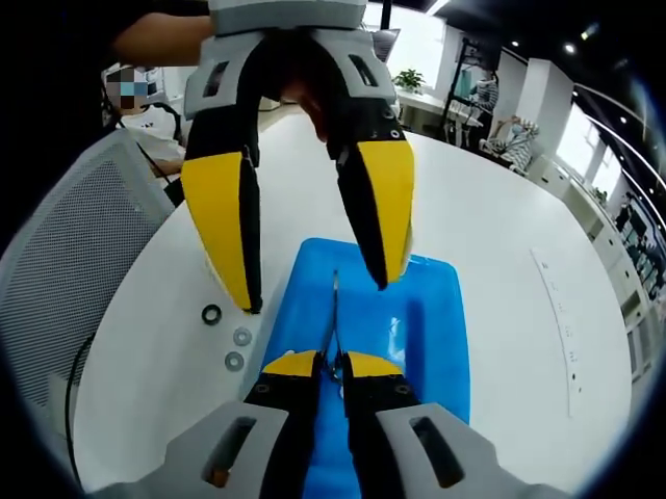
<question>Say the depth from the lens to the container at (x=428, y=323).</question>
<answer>16.6 centimeters.</answer>
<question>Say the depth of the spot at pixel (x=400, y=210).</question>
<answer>6.6 centimeters.</answer>
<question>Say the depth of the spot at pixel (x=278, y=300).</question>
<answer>18.3 centimeters.</answer>
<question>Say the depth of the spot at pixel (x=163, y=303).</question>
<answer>16.2 centimeters.</answer>
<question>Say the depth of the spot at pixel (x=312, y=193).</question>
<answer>29.3 centimeters.</answer>
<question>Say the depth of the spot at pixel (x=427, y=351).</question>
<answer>15.2 centimeters.</answer>
